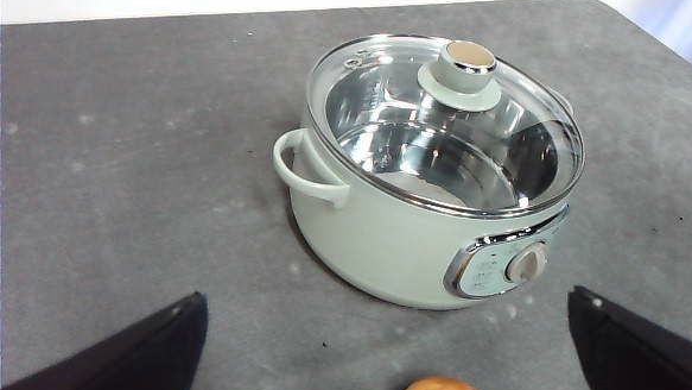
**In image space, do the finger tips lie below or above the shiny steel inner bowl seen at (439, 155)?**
The finger tips appear below the shiny steel inner bowl seen at (439, 155) in the shot.

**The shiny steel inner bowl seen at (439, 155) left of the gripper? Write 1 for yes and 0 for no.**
0

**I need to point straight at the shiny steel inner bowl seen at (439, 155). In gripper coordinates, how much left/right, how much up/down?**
Move 5.3 cm right and 8.3 cm down.

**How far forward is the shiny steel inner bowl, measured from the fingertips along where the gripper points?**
Still 42.7 cm.

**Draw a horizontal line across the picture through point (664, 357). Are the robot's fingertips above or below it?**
In the picture, the robot's fingertips are above point (664, 357).

